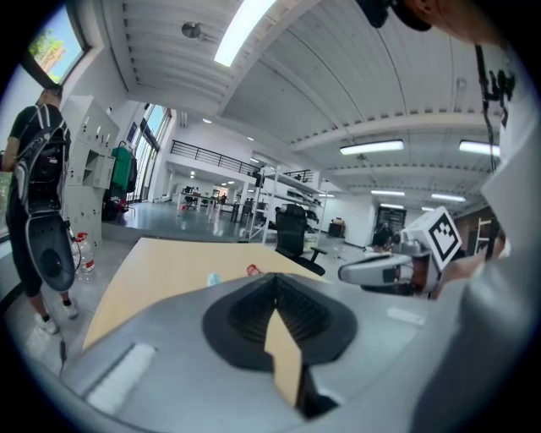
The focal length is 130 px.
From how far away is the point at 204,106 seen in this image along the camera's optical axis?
1.72 meters

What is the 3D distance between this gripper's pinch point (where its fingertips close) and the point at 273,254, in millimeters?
877

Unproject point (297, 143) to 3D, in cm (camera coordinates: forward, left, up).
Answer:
(274.9, -61.6, 165.5)

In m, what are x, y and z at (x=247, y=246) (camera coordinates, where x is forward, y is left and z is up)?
(1.014, 0.196, -0.276)

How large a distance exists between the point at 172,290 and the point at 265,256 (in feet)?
2.08

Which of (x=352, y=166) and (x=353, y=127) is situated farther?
(x=352, y=166)

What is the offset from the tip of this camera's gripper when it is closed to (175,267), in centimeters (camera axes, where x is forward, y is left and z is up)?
(36.7, 45.0, -19.9)

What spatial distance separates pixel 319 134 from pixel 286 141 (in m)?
0.86

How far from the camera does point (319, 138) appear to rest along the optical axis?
2.24 m

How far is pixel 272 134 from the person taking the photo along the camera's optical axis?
8.772 ft

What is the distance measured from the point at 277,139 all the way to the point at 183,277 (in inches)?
123.80

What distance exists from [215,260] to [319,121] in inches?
100.82

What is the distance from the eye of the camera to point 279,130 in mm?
2476

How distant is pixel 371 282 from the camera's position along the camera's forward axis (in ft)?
0.45

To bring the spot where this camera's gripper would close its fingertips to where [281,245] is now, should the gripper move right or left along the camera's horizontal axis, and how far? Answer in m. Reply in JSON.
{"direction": "right", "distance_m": 0.108}

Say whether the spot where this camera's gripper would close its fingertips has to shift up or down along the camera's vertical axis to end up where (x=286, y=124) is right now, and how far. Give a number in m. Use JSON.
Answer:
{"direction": "up", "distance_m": 1.826}

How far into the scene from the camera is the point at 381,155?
220.0 centimetres

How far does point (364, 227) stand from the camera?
462.0cm

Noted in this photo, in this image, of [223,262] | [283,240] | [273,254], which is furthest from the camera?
[283,240]

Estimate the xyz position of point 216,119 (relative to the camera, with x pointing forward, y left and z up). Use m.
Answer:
(1.979, 1.030, 1.778)

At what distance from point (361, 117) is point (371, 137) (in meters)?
0.56

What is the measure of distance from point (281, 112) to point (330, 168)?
8.783 ft

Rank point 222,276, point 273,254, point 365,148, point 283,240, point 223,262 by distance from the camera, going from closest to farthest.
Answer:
1. point 222,276
2. point 223,262
3. point 273,254
4. point 283,240
5. point 365,148

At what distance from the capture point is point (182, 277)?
1.418 ft

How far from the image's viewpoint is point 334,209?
5472 mm

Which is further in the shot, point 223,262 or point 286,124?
point 286,124

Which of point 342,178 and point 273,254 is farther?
point 342,178
